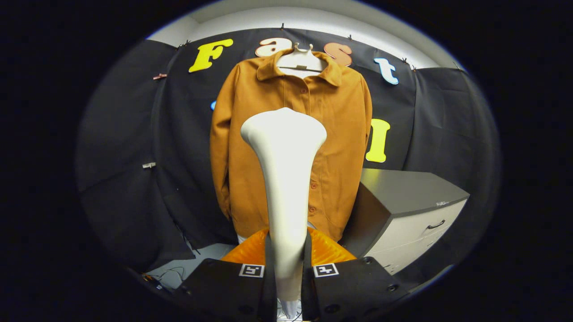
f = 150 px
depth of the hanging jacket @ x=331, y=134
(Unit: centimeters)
34.4 cm.
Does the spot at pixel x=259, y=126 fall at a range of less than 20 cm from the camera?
Yes.
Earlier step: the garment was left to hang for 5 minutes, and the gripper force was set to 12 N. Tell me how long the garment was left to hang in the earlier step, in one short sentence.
It was left to hang for 5 minutes.
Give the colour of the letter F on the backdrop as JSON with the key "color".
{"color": "yellow"}
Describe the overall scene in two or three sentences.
A jacket hangs in front of a black fabric backdrop decorated with colourful letters. A gripper in the foreground holds a pale object with a long handle and a wide head in front of the jacket. A cabinet with a dark top and a light front stands to the right.
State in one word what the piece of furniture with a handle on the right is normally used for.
Storage
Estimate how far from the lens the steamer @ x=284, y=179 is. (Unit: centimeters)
10.8 cm.
